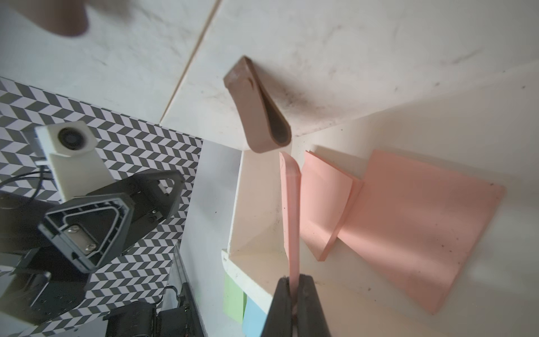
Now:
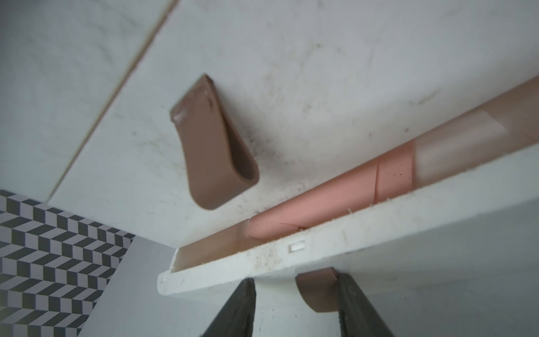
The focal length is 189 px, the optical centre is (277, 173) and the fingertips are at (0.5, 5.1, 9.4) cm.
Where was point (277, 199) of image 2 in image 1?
[312, 129]
